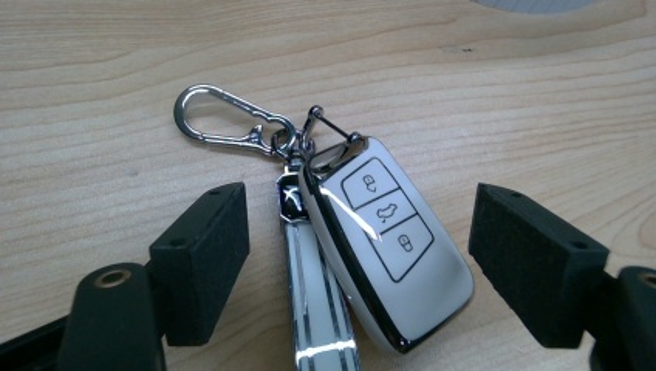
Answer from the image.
Estimate the camera's range to the fob near (392, 255).
[A] 22 cm [B] 10 cm
B
Compute the real length of the fob near (392, 255).
[A] 34 cm [B] 19 cm [C] 11 cm [D] 6 cm
D
